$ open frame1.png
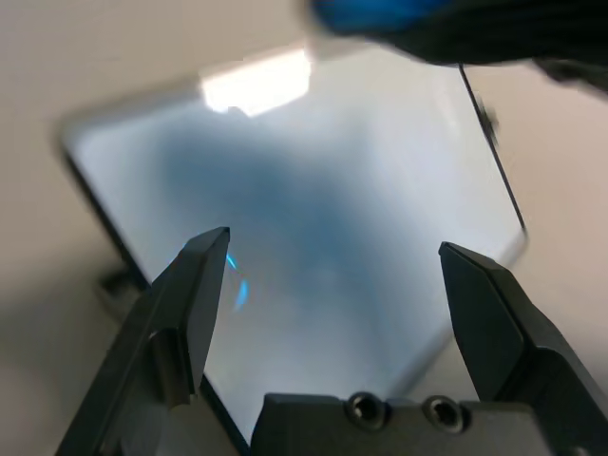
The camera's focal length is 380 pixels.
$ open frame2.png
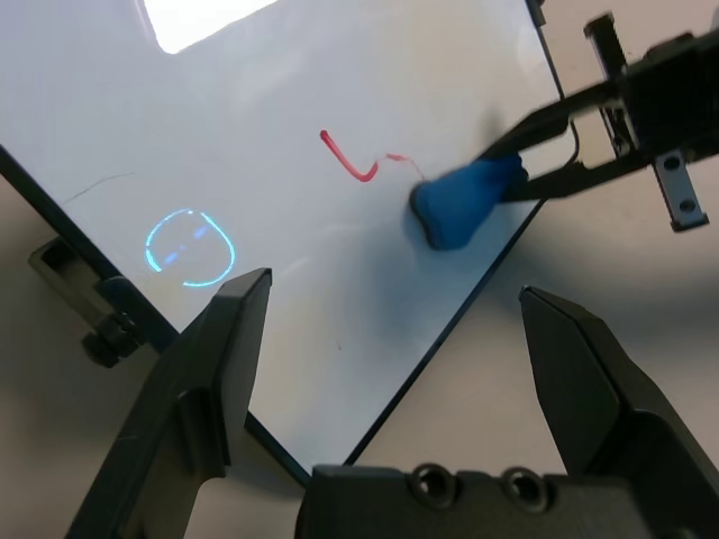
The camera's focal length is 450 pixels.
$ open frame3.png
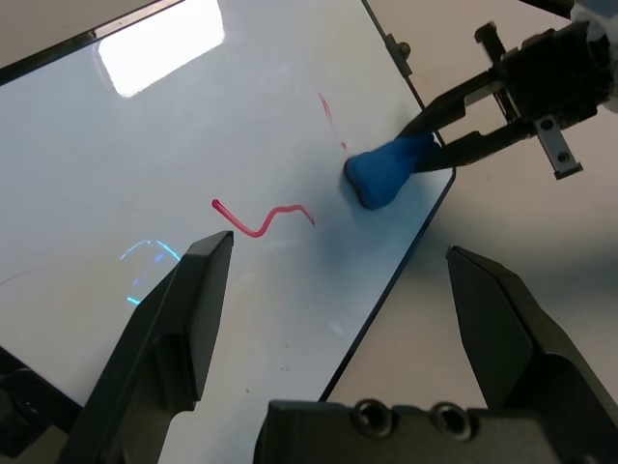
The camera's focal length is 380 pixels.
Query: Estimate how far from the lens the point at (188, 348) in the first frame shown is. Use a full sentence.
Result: The distance between the lens and the point at (188, 348) in the first frame shown is 7.9 centimetres.
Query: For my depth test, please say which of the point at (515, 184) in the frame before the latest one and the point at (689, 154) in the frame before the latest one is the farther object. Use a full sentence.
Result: Between the point at (689, 154) in the frame before the latest one and the point at (515, 184) in the frame before the latest one, the one that lies farther from the camera is the point at (515, 184) in the frame before the latest one.
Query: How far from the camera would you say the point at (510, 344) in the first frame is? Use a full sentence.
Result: Along the camera's viewing axis, the point at (510, 344) in the first frame is 8.3 centimetres out.
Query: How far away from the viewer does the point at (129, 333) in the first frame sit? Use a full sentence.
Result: The photo places the point at (129, 333) in the first frame at a depth of 7.3 centimetres.
